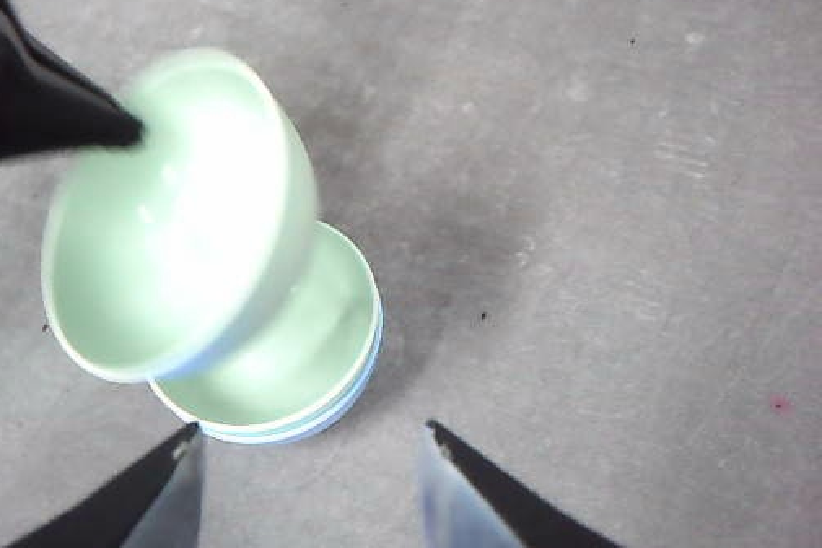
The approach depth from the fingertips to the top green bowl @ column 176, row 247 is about 22.9 centimeters.
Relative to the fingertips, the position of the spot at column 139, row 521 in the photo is lower.
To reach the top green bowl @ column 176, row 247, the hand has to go left.
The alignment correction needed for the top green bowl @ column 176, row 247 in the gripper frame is 6.7 centimeters left and 3.5 centimeters down.
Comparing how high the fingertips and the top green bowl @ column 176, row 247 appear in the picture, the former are lower.
